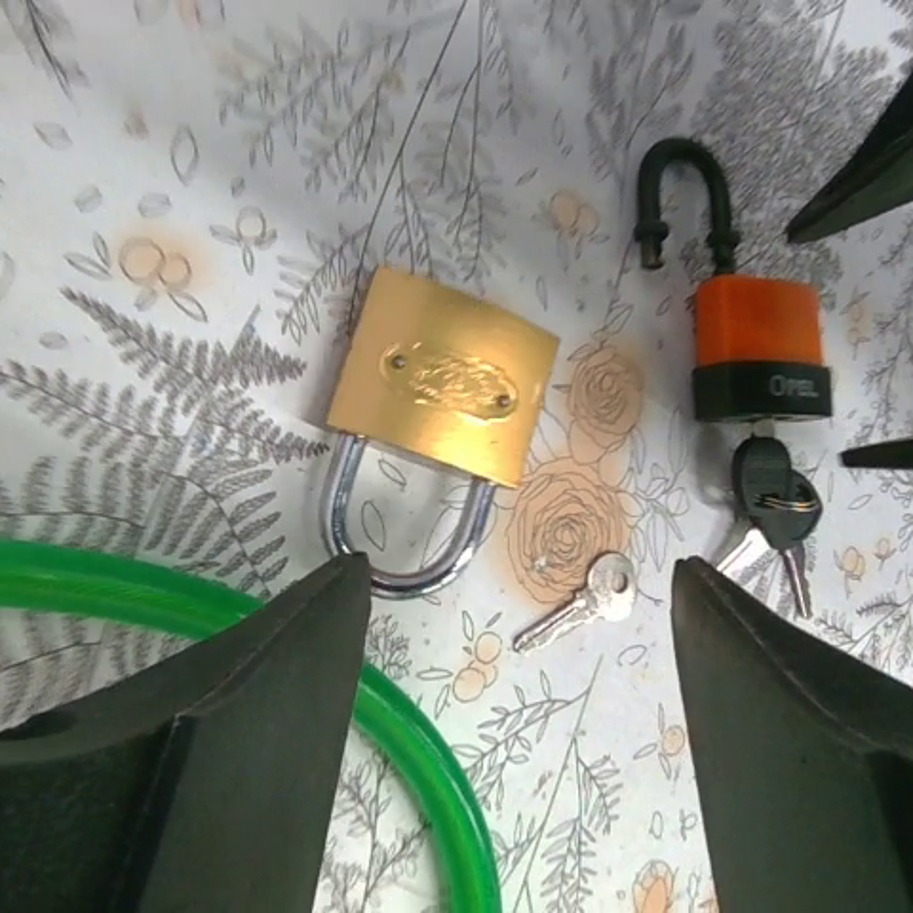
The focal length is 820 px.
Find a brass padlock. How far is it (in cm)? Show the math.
Pixel: (447, 366)
Edges: (330, 413), (519, 476)
Span in the image = √((519 - 330)² + (476 - 413)²) = 199 px
Actual span ≈ 4.8 cm
Distance from the camera = focal length × actual span / span in the image = 820 × 4.8 / 199 = 19.8 cm
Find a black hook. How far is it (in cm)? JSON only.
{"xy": [678, 151], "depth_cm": 23.9}
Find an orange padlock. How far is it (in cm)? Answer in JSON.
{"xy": [761, 379], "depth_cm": 23.6}
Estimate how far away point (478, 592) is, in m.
0.21
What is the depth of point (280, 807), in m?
0.10
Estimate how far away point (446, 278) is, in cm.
20.4
